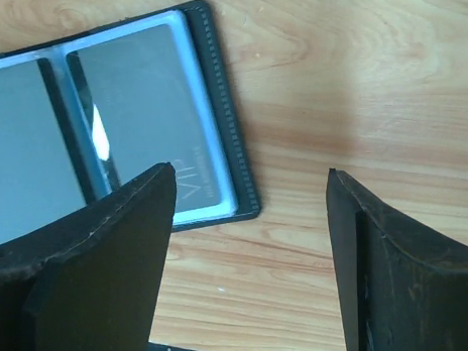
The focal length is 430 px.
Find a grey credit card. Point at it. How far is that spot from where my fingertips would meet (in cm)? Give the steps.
Where the fingertips would meet: at (248, 176), depth ~ 14.9 cm
Grey credit card: at (137, 96), depth ~ 19.8 cm
Forward = object depth - fingertip depth = 19.8 - 14.9 = 4.9 cm
Right of the fingertips ~ -5.3 cm
Down from the fingertips ~ -3.1 cm
Straight-line distance = sqrt(forward**2 + right**2 + down**2) = sqrt(4.9**2 + (-5.3)**2 + (-3.1)**2) = 7.9 cm
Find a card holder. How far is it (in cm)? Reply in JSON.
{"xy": [28, 126], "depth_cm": 20.0}
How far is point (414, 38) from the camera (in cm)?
18.8
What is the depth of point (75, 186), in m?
0.21
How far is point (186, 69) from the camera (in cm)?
19.4
